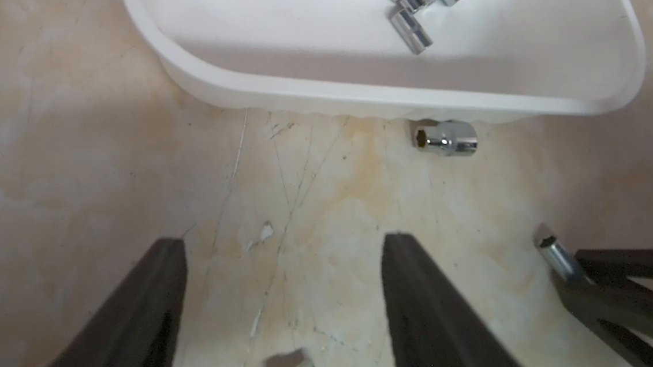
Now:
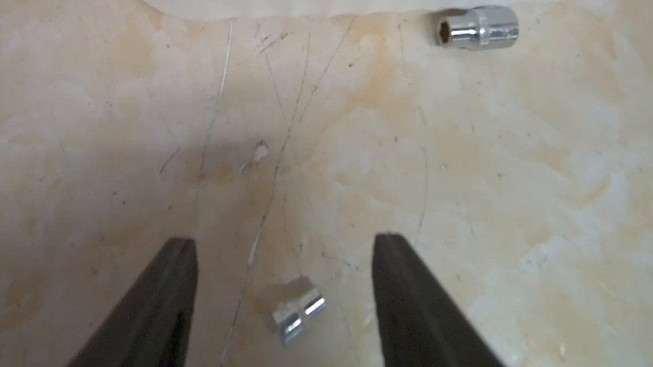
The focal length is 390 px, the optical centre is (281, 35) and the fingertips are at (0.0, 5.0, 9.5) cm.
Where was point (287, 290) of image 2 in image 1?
[283, 361]
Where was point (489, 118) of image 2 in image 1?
[449, 214]
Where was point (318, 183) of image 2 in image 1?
[313, 263]
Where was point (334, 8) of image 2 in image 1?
[336, 111]
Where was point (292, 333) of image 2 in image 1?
out of view
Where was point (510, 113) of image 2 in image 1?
[465, 211]
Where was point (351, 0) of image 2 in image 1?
[351, 109]
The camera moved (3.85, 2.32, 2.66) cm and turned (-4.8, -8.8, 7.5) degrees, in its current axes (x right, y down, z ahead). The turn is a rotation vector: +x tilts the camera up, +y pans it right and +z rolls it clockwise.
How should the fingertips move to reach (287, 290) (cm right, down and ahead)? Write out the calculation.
In image 1: (283, 361)
Lens distortion: small
Corrected for the turn = (283, 361) rotated by (4.8, 8.8, -7.5) degrees = (380, 308)
Disparity in x = 380 − 287 = 93 px
Pixels from centre = 380 − 281 = 99 px
Depth = (focal length × move right − pixels from centre × move ahead) ÷ disparity = (390 × 3.85 − 99 × 2.66) ÷ 93 = (1501.5 − 263.34) ÷ 93 = 1238.16 ÷ 93 = 13.3 cm
Right of the camera ≈ 0.2 cm
Down from the camera ≈ 8.2 cm
Offset = (right, down, depth) − fingertips = (0.2, 8.2, 13.3) − (0.0, 5.0, 9.5) = (0.2, 3.2, 3.8) cm
Would closing now pinch that exact spot? no
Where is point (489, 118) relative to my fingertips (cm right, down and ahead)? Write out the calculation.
In image 1: (449, 214)
Lens distortion: small
Corrected for the turn = (449, 214) rotated by (4.8, 8.8, -7.5) degrees = (540, 161)
Disparity in x = 540 − 489 = 51 px
Pixels from centre = 540 − 281 = 259 px
Depth = (focal length × move right − pixels from centre × move ahead) ÷ disparity = (390 × 3.85 − 259 × 2.66) ÷ 51 = (1501.5 − 688.94) ÷ 51 = 812.56 ÷ 51 = 15.9 cm
Right of the camera ≈ 8.5 cm
Down from the camera ≈ 3.1 cm
Offset = (right, down, depth) − fingertips = (8.5, 3.1, 15.9) − (0.0, 5.0, 9.5) = (8.5, -1.9, 6.4) cm
Would closing now pinch that exact spot? no
